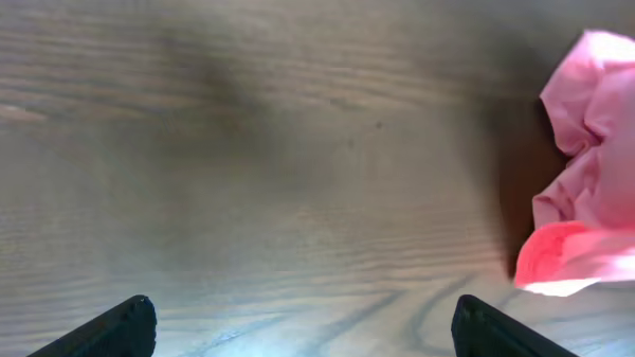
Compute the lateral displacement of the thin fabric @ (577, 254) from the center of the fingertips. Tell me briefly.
24.8 centimetres to the right, approximately.
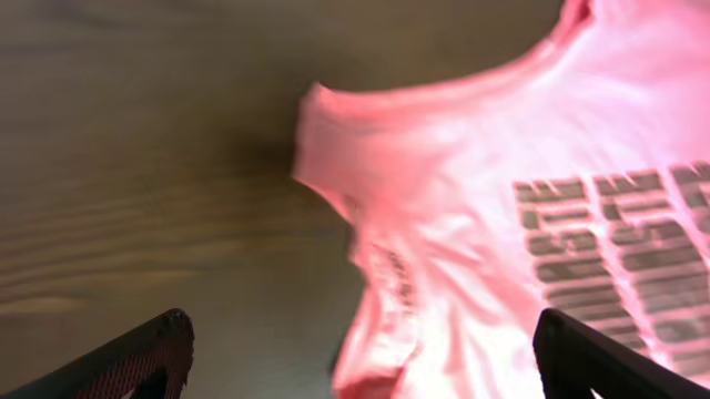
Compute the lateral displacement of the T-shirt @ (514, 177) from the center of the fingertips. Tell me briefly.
13.3 centimetres to the right, approximately.
